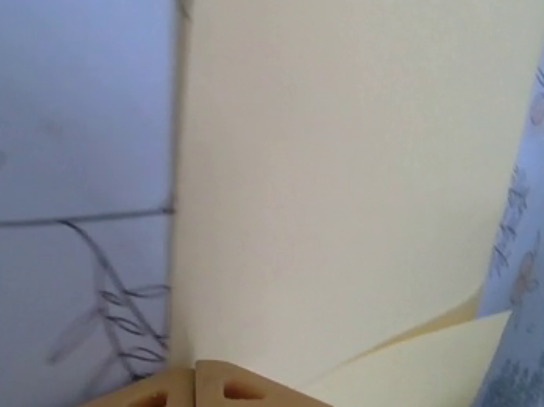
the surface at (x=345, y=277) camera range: 4.7 inches
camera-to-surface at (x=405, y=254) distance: 5.3 inches
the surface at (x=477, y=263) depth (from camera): 6.5 inches
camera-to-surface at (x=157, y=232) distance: 3.2 inches
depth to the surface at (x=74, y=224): 2.8 inches
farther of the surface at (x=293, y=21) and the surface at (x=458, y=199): the surface at (x=458, y=199)
